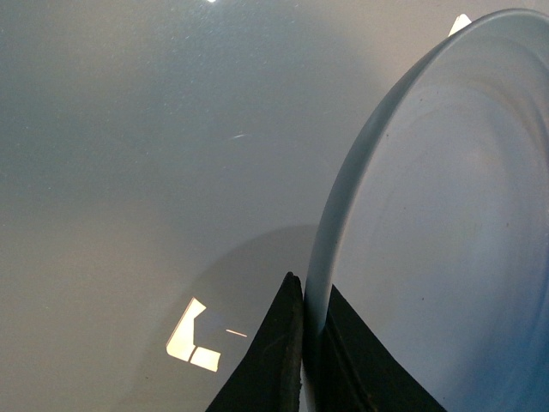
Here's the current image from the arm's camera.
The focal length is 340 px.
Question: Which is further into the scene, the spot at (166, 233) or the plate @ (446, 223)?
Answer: the spot at (166, 233)

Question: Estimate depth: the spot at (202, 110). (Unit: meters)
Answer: roughly 0.204 meters

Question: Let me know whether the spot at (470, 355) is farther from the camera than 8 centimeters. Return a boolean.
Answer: true

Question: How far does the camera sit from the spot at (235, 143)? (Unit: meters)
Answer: roughly 0.208 meters

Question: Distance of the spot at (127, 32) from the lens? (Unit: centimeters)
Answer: roughly 18.8 centimeters

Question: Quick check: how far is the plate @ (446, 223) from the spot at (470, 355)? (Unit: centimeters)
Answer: roughly 7.7 centimeters

